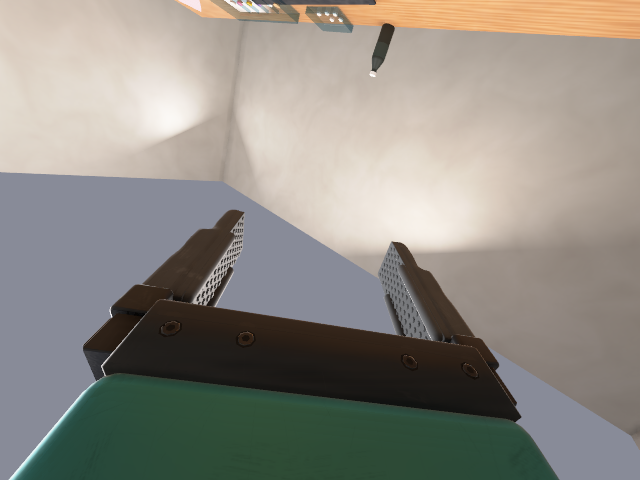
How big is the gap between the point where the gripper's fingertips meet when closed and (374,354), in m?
0.10

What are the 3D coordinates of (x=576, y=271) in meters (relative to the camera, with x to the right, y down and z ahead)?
(1.599, 0.196, 1.440)

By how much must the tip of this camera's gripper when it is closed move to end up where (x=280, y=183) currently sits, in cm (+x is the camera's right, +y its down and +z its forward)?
(-47.2, -68.2, 262.2)

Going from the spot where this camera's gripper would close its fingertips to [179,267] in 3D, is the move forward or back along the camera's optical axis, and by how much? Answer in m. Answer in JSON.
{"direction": "back", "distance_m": 0.067}

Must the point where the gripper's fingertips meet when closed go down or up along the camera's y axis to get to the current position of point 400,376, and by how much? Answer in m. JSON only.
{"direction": "down", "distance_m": 0.031}

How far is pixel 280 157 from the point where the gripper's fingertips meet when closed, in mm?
2771

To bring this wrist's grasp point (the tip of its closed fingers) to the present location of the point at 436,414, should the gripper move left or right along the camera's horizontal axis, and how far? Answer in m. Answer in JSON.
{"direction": "right", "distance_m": 0.028}

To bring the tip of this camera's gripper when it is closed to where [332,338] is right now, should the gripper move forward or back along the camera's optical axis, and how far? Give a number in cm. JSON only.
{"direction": "back", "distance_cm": 9.1}

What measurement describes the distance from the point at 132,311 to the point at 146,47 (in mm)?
3222

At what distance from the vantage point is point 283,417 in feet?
0.14

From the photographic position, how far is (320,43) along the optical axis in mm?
2183

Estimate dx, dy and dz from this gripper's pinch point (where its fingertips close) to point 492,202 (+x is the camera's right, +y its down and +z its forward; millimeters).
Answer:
(1217, -267, 1473)

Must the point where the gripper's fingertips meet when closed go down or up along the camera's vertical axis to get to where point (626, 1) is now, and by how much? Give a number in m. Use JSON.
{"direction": "up", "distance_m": 0.684}

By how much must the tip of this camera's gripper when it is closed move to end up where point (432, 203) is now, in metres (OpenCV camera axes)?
(0.904, -0.296, 1.696)

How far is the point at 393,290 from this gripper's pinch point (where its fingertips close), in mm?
56

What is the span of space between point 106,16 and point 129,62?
1.009 ft

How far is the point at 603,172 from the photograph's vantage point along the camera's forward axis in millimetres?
1312

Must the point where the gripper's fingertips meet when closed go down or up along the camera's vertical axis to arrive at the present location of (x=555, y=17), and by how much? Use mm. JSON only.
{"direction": "up", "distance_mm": 768}

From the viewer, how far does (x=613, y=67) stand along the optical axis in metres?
1.23

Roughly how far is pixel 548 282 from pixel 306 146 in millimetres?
2293
